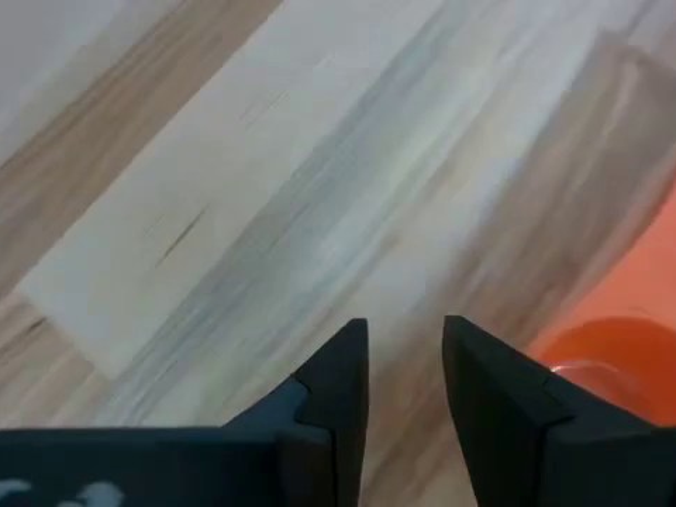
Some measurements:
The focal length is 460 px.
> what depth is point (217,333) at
Looks like 0.135 m.
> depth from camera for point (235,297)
It's roughly 0.137 m from the lens.
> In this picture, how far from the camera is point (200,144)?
0.149 m from the camera.
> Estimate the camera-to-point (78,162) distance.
The camera is 0.150 m from point (78,162).
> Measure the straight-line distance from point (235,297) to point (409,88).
About 0.086 m apart.
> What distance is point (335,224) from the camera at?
Estimated at 0.140 m.
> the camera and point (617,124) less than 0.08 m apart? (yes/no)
No.
